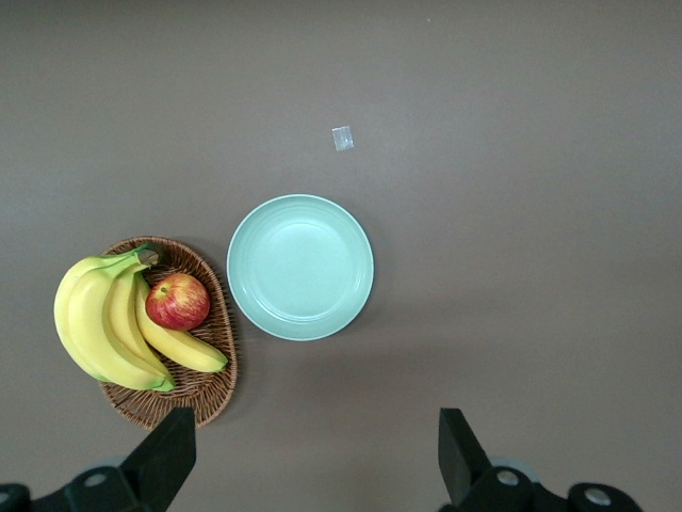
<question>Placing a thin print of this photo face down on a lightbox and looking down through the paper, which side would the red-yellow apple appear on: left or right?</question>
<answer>right</answer>
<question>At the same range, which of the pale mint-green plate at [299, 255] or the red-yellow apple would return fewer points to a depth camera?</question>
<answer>the red-yellow apple</answer>
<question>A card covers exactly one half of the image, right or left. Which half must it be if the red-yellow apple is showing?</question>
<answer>right</answer>
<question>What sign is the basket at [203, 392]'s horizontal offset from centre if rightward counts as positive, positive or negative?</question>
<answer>negative</answer>
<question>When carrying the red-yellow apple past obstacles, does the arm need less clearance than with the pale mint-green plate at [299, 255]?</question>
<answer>yes</answer>
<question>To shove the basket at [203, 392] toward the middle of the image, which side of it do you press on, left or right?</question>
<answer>left</answer>
